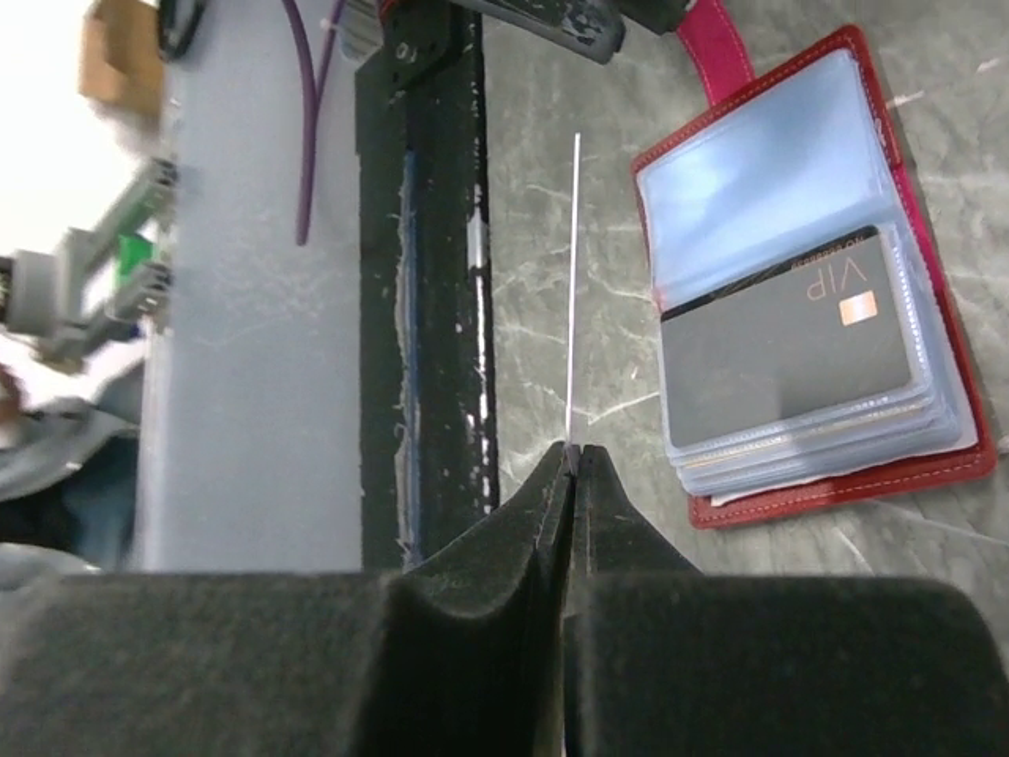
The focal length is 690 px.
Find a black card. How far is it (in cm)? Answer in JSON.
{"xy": [784, 346], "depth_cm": 22.3}
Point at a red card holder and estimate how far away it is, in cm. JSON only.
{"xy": [927, 472], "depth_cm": 20.1}
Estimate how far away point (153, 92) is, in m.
2.313
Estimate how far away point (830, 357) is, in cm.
21.1
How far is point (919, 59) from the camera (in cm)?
22.4
